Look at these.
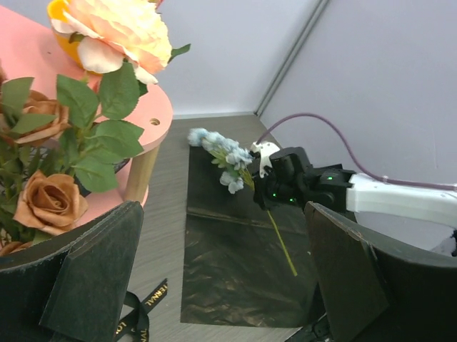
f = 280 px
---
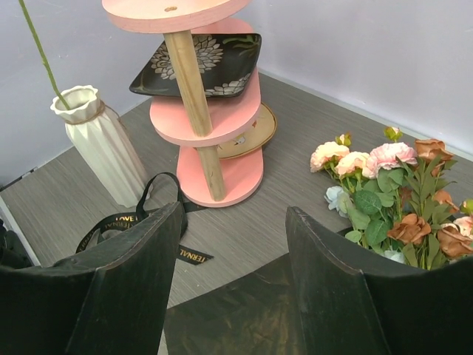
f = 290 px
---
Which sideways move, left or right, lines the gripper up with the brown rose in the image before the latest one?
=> left
